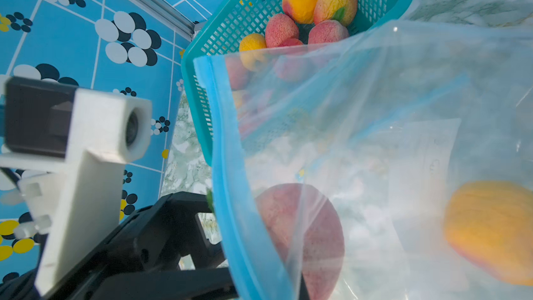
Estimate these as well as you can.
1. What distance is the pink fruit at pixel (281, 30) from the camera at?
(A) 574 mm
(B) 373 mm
B
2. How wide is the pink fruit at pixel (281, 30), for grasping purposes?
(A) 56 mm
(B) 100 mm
A
